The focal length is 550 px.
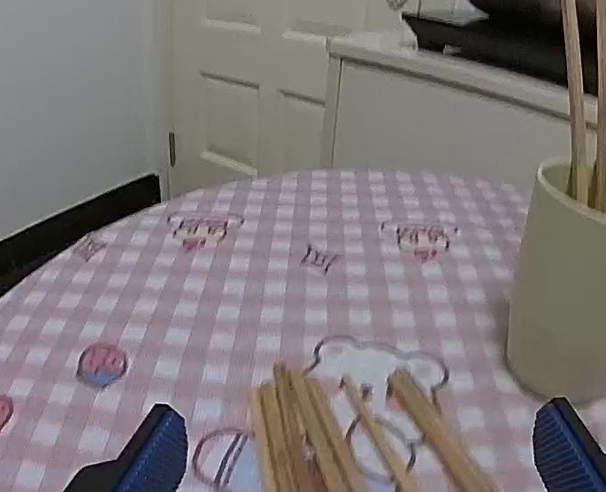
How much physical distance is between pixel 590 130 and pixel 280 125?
1.005m

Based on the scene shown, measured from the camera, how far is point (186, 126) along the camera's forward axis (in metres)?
1.664

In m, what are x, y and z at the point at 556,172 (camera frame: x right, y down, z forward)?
(0.118, -0.036, 0.237)

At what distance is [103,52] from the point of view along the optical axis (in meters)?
1.485

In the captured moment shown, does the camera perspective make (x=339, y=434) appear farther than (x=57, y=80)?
No

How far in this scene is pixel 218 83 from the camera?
150.2 cm

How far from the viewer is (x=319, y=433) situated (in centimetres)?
21.9

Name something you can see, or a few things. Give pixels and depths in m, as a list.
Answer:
- round table (48, 338): 0.267 m

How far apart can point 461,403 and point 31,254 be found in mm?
1586

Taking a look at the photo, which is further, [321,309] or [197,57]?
[197,57]

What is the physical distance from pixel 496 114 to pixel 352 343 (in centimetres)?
39.6

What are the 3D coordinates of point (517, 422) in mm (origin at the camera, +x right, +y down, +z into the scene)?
(98, 81, 229)

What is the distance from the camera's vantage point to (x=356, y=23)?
1166 millimetres

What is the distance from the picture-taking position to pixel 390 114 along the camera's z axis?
65.0 cm

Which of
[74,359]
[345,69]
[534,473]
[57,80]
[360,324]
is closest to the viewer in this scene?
[534,473]

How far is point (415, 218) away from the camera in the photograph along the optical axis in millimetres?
397

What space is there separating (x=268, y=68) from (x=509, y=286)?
3.859 feet

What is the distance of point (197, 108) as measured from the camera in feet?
5.240
